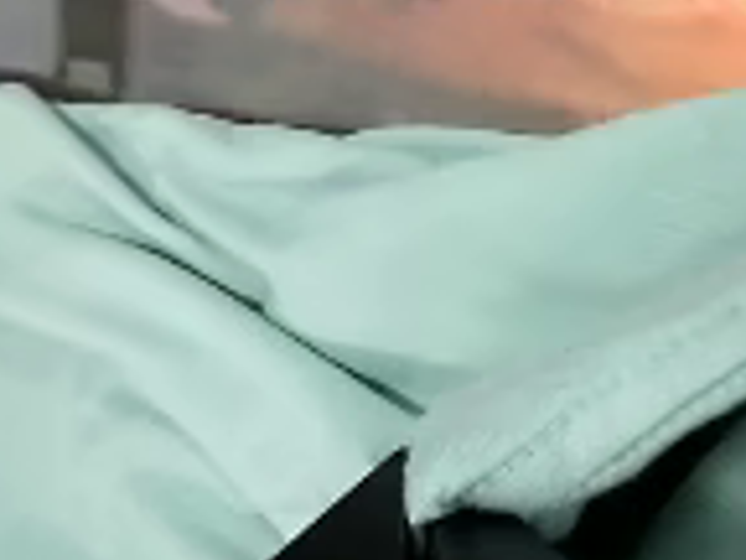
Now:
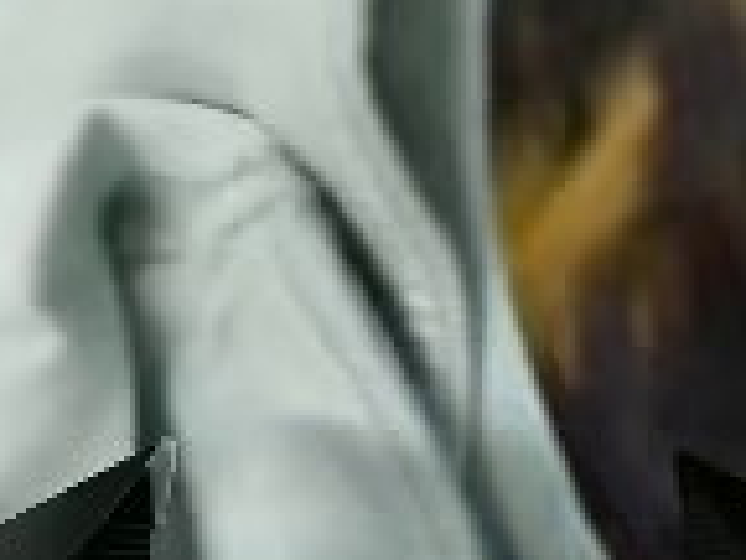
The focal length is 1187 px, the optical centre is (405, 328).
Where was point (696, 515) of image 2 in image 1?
on the gripper
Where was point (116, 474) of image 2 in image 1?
on the gripper
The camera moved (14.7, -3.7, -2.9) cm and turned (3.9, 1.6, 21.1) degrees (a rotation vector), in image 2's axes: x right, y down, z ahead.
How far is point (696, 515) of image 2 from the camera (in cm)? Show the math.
In image 1: it moves with the camera, so can't triangulate
Depth by eye ≈ 17.9 cm
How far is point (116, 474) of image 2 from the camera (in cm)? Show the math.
In image 1: it moves with the camera, so can't triangulate
Depth by eye ≈ 18.5 cm
